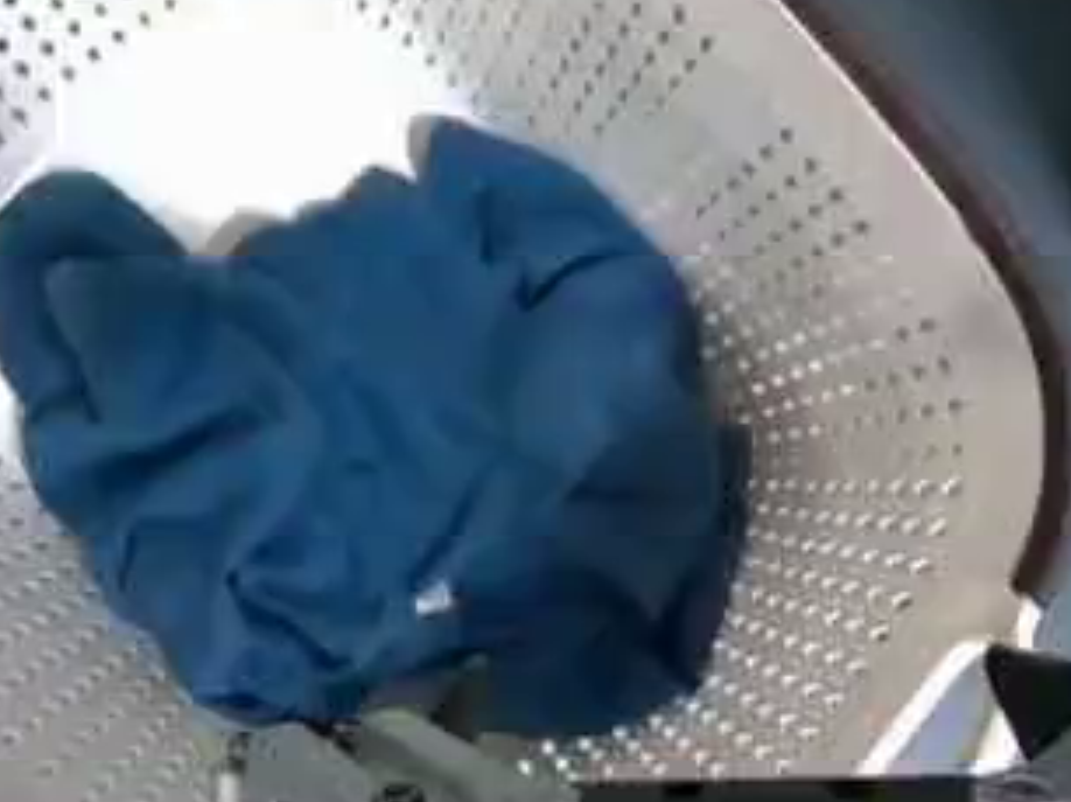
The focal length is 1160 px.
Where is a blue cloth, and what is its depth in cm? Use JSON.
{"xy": [365, 439], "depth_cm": 36.1}
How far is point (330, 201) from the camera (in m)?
0.380
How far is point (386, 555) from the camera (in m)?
0.358
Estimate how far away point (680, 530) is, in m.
0.376
